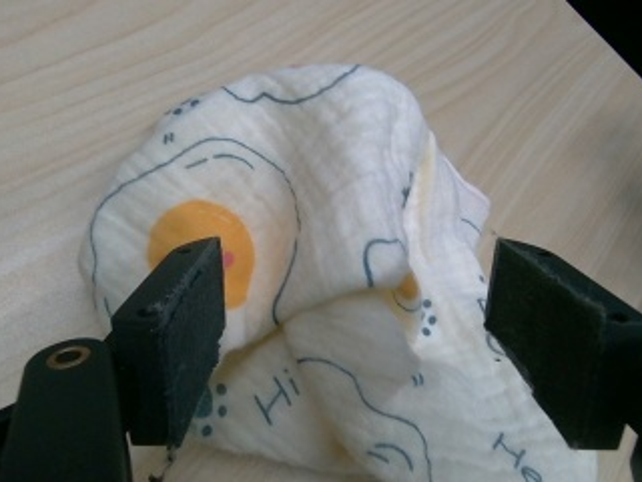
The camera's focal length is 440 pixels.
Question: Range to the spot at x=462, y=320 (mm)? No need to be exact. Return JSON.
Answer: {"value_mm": 159}

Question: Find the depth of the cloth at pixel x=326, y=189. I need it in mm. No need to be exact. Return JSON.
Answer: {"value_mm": 120}

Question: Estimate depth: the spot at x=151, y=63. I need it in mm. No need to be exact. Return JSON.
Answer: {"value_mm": 174}

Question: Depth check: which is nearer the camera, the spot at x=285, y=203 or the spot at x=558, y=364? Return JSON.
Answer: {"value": "spot at x=558, y=364"}

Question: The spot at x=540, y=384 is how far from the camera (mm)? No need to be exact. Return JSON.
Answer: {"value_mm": 83}

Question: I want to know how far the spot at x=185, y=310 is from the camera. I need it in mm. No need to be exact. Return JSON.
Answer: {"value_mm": 75}

